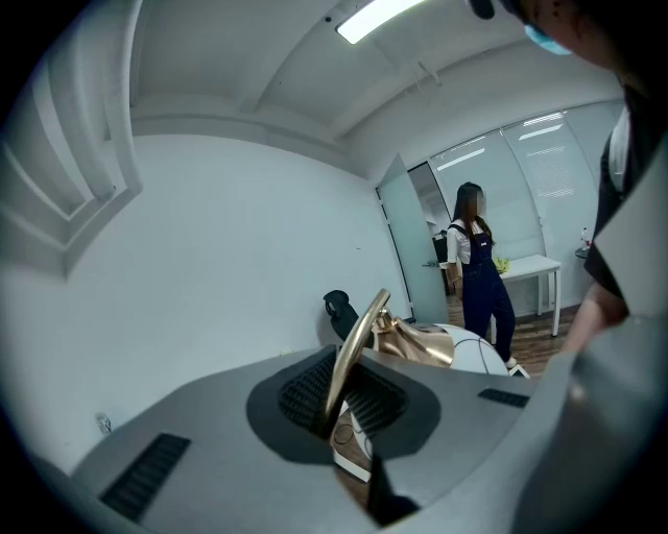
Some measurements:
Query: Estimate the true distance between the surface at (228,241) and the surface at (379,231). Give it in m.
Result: About 1.82 m.
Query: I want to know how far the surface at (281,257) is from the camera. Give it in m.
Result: About 1.10 m.
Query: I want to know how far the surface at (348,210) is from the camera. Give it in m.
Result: About 1.74 m.
